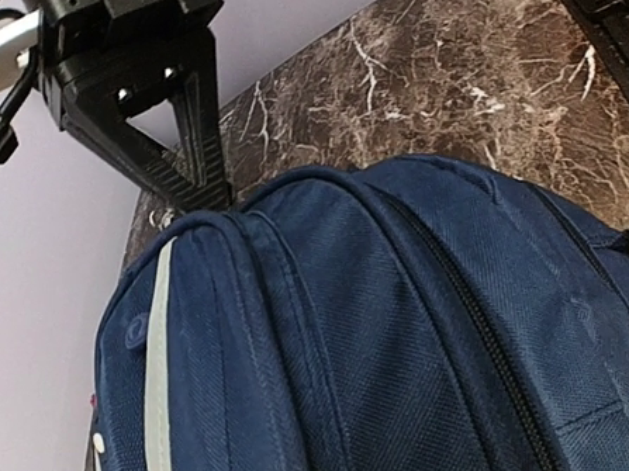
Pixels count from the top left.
Input: What's farther from the viewpoint: point (35, 48) or point (127, 183)?
A: point (35, 48)
B: point (127, 183)
Output: B
Input: Relative to the camera, is point (66, 33) nearer than point (469, 123)?
A: No
B: Yes
Output: B
Input: Distance from camera: which is greater, point (86, 248) or point (446, 428)?
A: point (86, 248)
B: point (446, 428)
Output: A
Input: Depth to point (59, 397), please.
A: 23.6in
B: 12.0in
Output: A
Input: what is distance between point (469, 123) and point (35, 48)
A: 60.7in
B: 13.1in
C: 6.1in
D: 28.2in
Output: B
